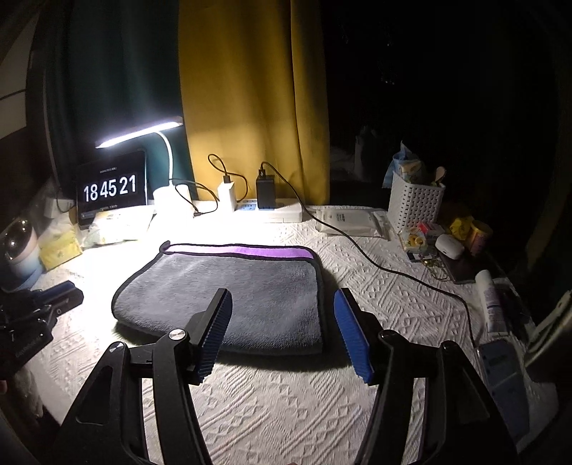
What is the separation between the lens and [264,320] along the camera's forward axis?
0.814 ft

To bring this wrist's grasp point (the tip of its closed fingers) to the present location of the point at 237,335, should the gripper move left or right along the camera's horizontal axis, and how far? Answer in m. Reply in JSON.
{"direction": "left", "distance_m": 0.052}

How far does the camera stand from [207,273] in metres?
0.330

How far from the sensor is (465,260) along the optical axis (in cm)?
31.0

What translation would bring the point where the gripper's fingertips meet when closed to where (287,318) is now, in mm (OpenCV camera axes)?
(3, 63, 118)

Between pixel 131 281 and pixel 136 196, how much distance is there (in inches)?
11.51

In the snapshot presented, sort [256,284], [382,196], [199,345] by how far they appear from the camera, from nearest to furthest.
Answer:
1. [199,345]
2. [256,284]
3. [382,196]

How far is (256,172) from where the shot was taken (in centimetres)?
48.2

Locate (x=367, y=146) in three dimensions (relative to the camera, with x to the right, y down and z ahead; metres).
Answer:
(0.188, -0.197, 0.442)

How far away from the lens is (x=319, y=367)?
0.682 ft

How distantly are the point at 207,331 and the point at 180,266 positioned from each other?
0.299m

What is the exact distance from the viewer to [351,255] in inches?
14.56

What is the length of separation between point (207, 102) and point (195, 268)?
13.44 inches

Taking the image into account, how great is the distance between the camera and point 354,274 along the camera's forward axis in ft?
1.087

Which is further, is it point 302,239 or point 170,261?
point 302,239

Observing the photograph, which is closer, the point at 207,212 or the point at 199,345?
the point at 199,345

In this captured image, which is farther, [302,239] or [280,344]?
[302,239]

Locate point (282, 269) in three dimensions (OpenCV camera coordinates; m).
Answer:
(-0.001, 0.054, 0.334)

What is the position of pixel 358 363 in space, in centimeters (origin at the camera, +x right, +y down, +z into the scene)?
(3.0, 5.2, 7.4)

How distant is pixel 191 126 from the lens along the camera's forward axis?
1.416 feet

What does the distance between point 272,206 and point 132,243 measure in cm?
32.1

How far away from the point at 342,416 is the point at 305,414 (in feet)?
0.121

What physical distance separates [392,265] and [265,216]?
0.885 ft

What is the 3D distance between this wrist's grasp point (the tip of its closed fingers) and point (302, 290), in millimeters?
173

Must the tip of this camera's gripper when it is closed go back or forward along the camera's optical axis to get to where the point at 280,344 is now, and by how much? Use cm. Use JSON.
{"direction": "forward", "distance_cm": 8.3}

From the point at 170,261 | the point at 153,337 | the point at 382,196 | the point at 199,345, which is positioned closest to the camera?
the point at 199,345

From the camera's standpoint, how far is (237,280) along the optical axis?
0.317 m
